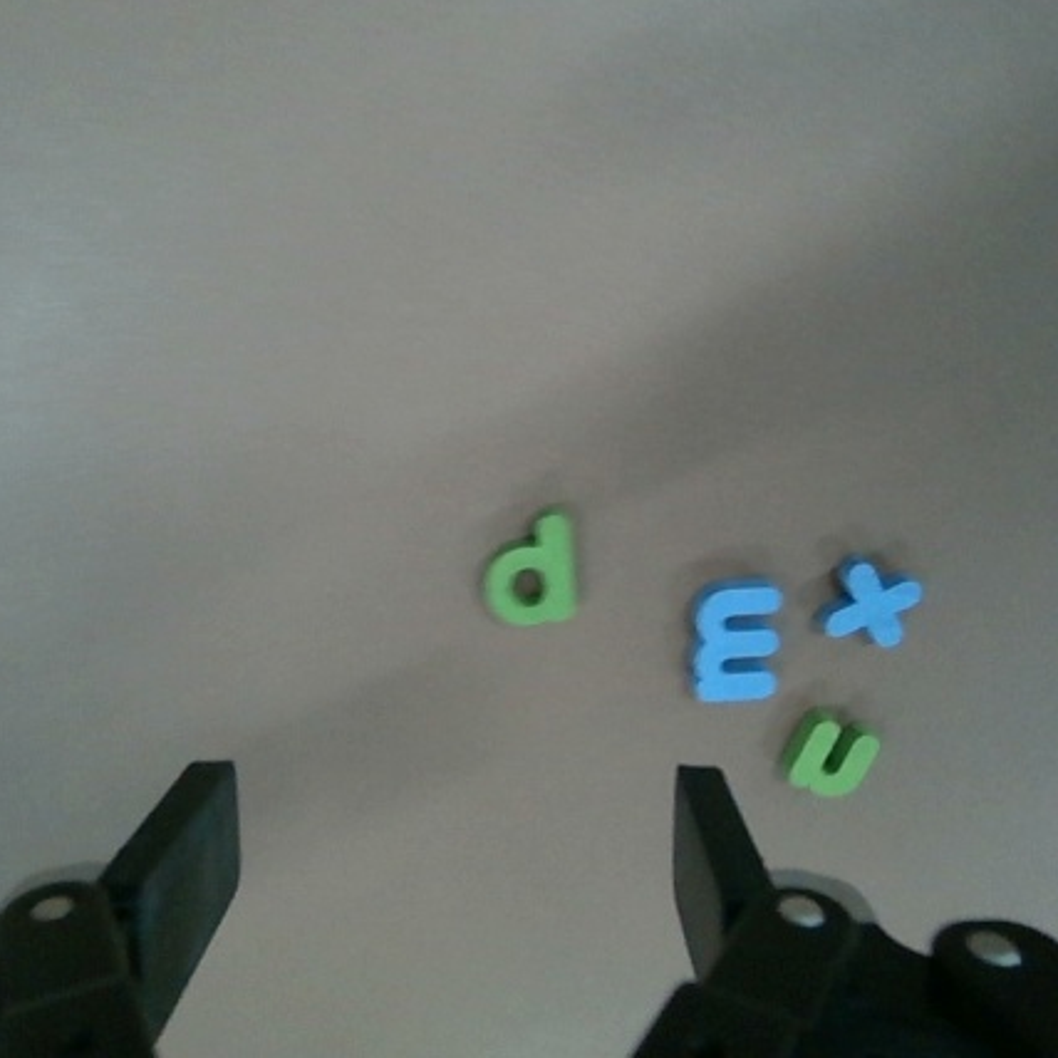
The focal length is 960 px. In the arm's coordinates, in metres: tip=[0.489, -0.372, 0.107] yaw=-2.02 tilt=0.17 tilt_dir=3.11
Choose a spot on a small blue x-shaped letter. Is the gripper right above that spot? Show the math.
Small blue x-shaped letter: pixel (878, 600)
Spot straight below the gripper: (448, 588)
Gap right in the image: about 0.126 m
Gap up in the image: about -0.007 m
Image right, in the arm's axes = (cos(yaw), sin(yaw)) = (cos(-2.02), sin(-2.02)) = (-0.434, -0.901)
Image up, in the arm's axes = (-sin(yaw), cos(yaw)) = (0.901, -0.434)
Move = gap right * image right + gap up * image up = 0.126 * (-0.434, -0.901) + (-0.007) * (0.901, -0.434) = (-0.061, -0.110) m
Goal = tip + move = (0.489, -0.372) + (-0.061, -0.110) = (0.428, -0.482) m
Distance to move = sqrt((-0.061)^2 + (-0.110)^2) = 0.126 m
Lined up (within 0.02 m)? 0.126 >= 0.02, so no
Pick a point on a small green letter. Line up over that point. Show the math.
Small green letter: pixel (541, 563)
Spot straight below the gripper: (448, 588)
Gap right in the image: about 0.027 m
Gap up in the image: about 0.009 m
Image right, in the arm's axes = (cos(yaw), sin(yaw)) = (cos(-2.02), sin(-2.02)) = (-0.434, -0.901)
Image up, in the arm's axes = (-sin(yaw), cos(yaw)) = (0.901, -0.434)
Move = gap right * image right + gap up * image up = 0.027 * (-0.434, -0.901) + 0.009 * (0.901, -0.434) = (-0.004, -0.028) m
Goal = tip + move = (0.489, -0.372) + (-0.004, -0.028) = (0.485, -0.400) m
Distance to move = sqrt((-0.004)^2 + (-0.028)^2) = 0.028 m
Lined up before moving (within 0.02 m)? 0.028 >= 0.02, so no
